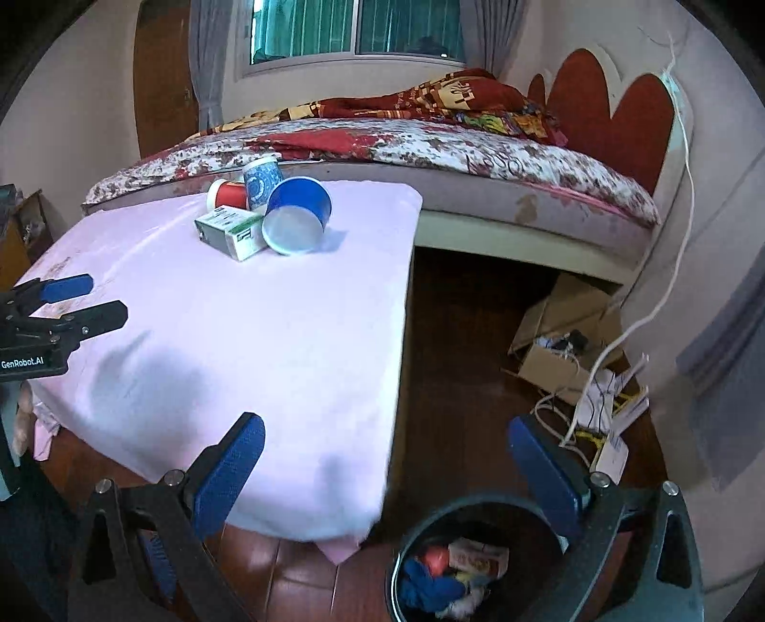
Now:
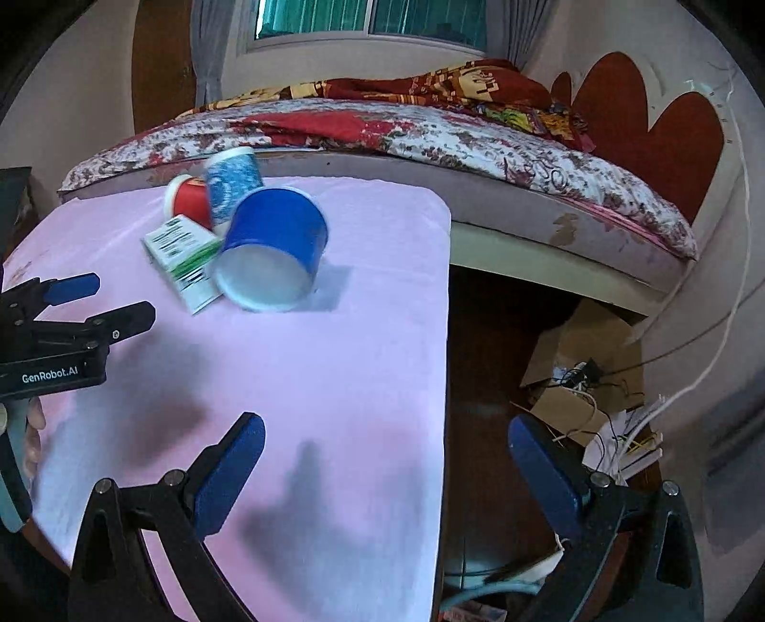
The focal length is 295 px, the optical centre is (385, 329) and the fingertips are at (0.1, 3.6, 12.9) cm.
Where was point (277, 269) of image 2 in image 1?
[302, 224]
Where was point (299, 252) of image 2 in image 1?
[316, 212]
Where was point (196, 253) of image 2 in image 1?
[245, 221]
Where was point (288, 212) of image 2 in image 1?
[307, 191]
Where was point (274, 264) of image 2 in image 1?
[300, 221]
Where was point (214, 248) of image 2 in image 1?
[257, 218]
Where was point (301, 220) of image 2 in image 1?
[315, 196]
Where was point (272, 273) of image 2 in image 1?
[299, 228]
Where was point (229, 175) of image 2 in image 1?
[262, 175]
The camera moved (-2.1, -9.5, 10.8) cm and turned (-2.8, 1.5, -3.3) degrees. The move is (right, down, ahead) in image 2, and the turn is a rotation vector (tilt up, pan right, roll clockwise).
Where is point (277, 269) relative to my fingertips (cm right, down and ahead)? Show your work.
Match in image 1: (302, 224)
Lens distortion: too large to triangulate
Estimated depth ≈ 17.3 cm
Right of the camera ≈ -6.7 cm
Down from the camera ≈ -3.8 cm
Offset = (right, down, depth) − fingertips = (-6.7, -3.8, 17.3) − (0.1, 3.6, 12.9) = (-6.8, -7.4, 4.4) cm
If I closed now, would that point be between the fingertips? no
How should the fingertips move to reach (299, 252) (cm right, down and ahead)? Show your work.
Match in image 1: (316, 212)
Lens distortion: too large to triangulate
Estimated depth ≈ 17.2 cm
Right of the camera ≈ -5.3 cm
Down from the camera ≈ -4.8 cm
Offset = (right, down, depth) − fingertips = (-5.3, -4.8, 17.2) − (0.1, 3.6, 12.9) = (-5.4, -8.4, 4.3) cm
If I closed now, would that point be between the fingertips? no
